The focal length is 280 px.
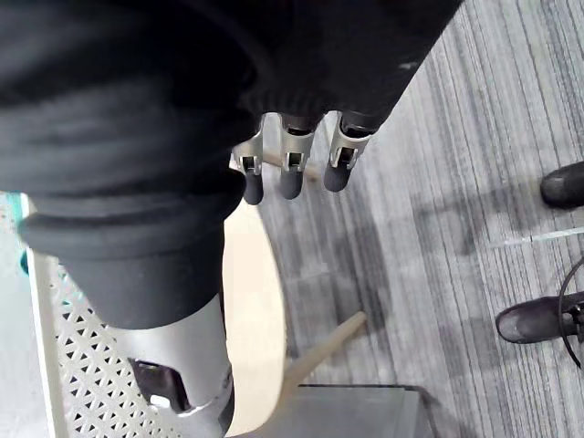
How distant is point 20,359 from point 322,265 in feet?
1.80

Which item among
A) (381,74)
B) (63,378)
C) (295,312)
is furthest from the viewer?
(295,312)

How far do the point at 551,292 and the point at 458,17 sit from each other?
0.54 meters

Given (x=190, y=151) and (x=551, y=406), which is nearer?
(x=190, y=151)

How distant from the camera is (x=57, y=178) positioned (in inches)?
1.66

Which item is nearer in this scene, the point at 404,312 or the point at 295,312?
the point at 404,312

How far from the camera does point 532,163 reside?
48.3 cm

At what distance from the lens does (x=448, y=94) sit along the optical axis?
539 mm

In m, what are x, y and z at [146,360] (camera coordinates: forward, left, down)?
(0.063, 0.031, 0.030)

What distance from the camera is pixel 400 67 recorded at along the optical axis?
6.9 centimetres

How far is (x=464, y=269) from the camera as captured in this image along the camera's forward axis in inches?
21.25

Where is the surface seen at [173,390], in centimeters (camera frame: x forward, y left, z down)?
(6.6, 2.6, 3.9)

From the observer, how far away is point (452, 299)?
0.55 metres

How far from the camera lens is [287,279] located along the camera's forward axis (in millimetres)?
730

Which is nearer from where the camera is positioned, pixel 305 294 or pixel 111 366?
pixel 111 366

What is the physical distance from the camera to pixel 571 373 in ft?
1.53

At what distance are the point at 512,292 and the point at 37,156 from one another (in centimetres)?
66.3

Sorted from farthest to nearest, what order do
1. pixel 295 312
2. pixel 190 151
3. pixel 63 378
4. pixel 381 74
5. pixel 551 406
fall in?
pixel 295 312, pixel 551 406, pixel 63 378, pixel 381 74, pixel 190 151

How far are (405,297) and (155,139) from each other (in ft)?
2.09

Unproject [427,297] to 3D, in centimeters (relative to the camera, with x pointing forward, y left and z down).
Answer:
(57.3, -29.7, 14.1)

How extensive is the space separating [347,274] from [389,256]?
10.4 cm

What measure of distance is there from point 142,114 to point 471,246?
24.60 inches

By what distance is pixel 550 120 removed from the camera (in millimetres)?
468
